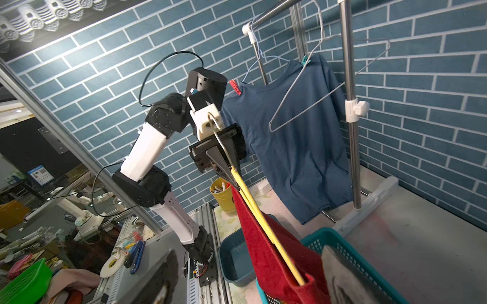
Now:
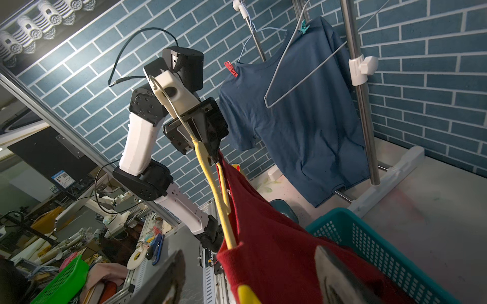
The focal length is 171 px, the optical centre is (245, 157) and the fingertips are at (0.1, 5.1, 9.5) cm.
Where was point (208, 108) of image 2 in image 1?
[233, 133]
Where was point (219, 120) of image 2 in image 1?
[240, 144]
